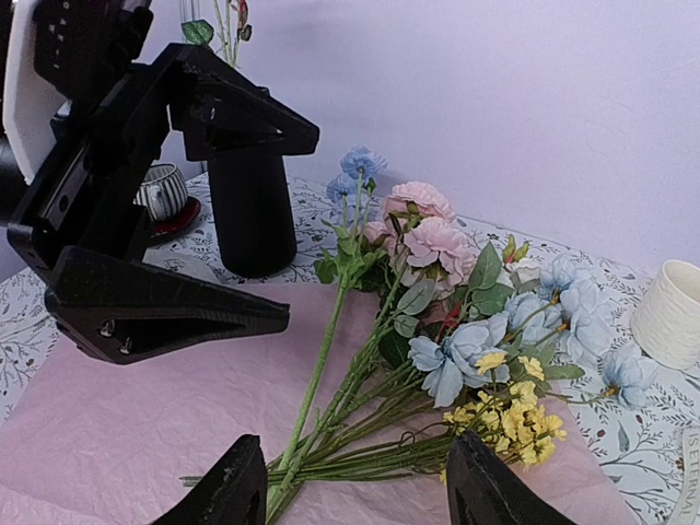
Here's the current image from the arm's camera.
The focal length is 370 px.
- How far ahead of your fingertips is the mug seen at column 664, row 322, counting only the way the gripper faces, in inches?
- 6.5 in.
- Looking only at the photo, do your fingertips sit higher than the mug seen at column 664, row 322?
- No.
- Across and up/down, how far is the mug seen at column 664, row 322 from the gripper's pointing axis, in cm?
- 32.0 cm right, 9.1 cm down.
